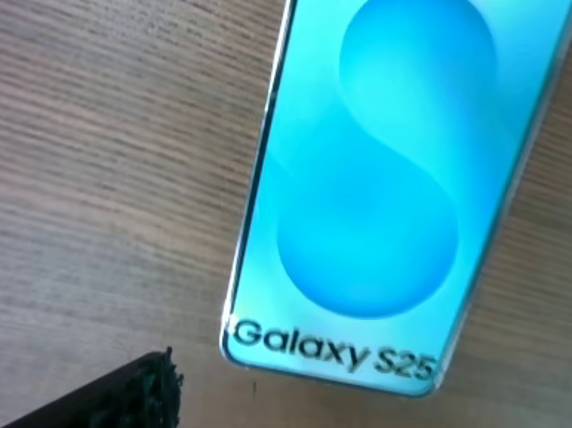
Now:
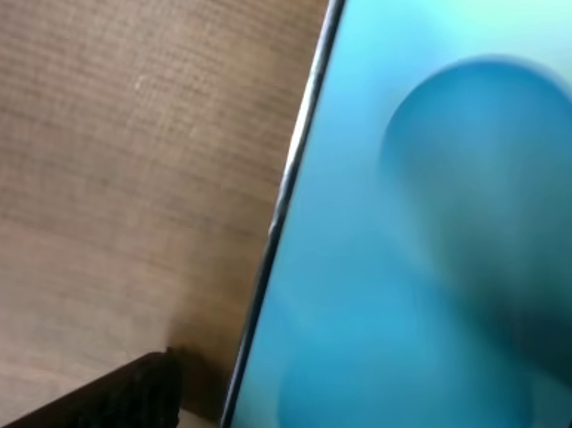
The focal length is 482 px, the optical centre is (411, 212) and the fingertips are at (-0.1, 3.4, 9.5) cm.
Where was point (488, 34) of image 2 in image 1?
out of view
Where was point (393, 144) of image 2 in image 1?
[351, 43]
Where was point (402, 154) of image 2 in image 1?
[358, 52]
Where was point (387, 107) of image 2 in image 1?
[344, 18]
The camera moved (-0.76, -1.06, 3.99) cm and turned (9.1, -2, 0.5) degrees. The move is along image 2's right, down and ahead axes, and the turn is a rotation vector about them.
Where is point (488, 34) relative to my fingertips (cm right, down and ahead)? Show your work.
In image 1: out of view, so can't triangulate
Depth ≈ 8.4 cm
Right of the camera = (x - centre x) × depth / focal length = (488 - 411) × 8.4 / 482 = 1.3 cm
Down from the camera = (y - centre y) × depth / focal length = (34 - 212) × 8.4 / 482 = -3.1 cm
From the fingertips = (right, down, depth) - fingertips = (1.3, -3.1, 8.4) - (-0.1, 3.4, 9.5) = (1.4, -6.5, -1.1) cm
Would the fingertips close on that exact spot? no
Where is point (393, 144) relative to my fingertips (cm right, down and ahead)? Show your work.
In image 1: (351, 43)
Lens distortion: small
Without the rotation = (351, 43) rotated by (-9.1, 2, -0.5) degrees = (369, 126)
Disparity in x = 369 - 393 = -24 px
Pixels from centre = 369 - 411 = -42 px
Depth = (focal length × move right - pixels from centre × move ahead) / disparity = (482 × (-0.76) - (-42) × 3.99) / (-24) = (-366.32 - (-167.58)) / (-24) = -198.74 / (-24) = 8.3 cm
Right of the camera = (x - centre x) × depth / focal length = (393 - 411) × 8.3 / 482 = -0.3 cm
Down from the camera = (y - centre y) × depth / focal length = (144 - 212) × 8.3 / 482 = -1.2 cm
From the fingertips = (right, down, depth) - fingertips = (-0.3, -1.2, 8.3) - (-0.1, 3.4, 9.5) = (-0.2, -4.6, -1.2) cm
Would the fingertips close on that exact spot? no
